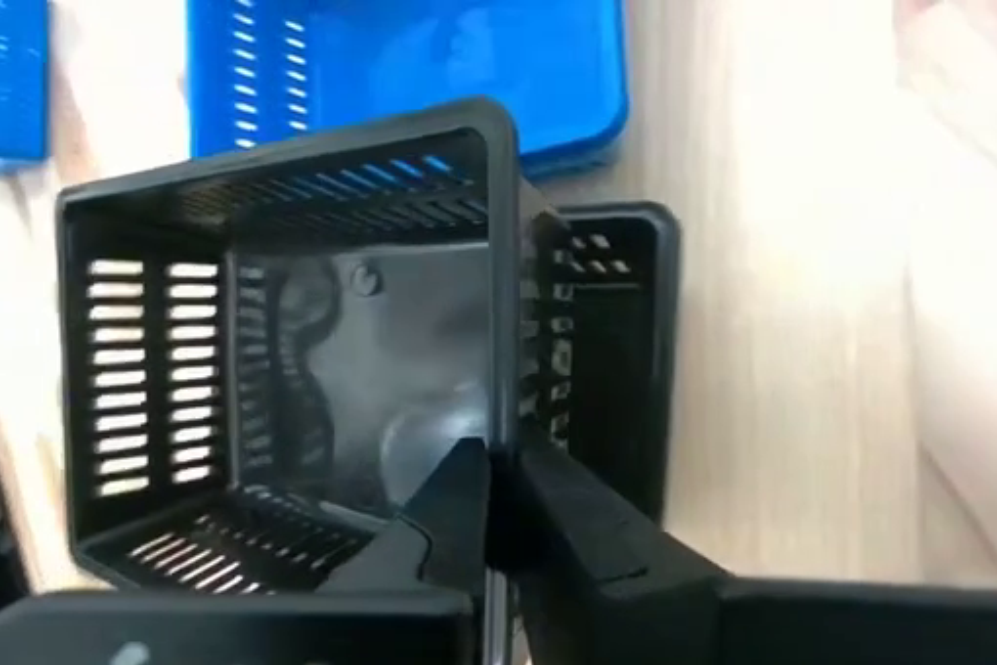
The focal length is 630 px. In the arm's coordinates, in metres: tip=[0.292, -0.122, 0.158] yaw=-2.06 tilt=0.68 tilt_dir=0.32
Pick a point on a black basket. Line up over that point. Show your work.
Black basket: at (325, 282)
Spot straight below the gripper: (576, 450)
Error right in the image ≈ -0.073 m
Error up in the image ≈ 0.047 m
Image right, in the arm's axes = (cos(yaw), sin(yaw)) = (cos(-2.06), sin(-2.06)) = (-0.470, -0.883)
Image up, in the arm's axes = (-sin(yaw), cos(yaw)) = (0.883, -0.470)
Move = error right × image right + error up × image up = -0.073 × (-0.470, -0.883) + 0.047 × (0.883, -0.470) = (0.076, 0.042) m
New position = tip + move = (0.292, -0.122) + (0.076, 0.042) = (0.368, -0.080) m
Length of the move = √(0.076² + 0.042²) = 0.087 m
Lined up before moving (within 0.02 m)? 0.087 ≥ 0.02, so no
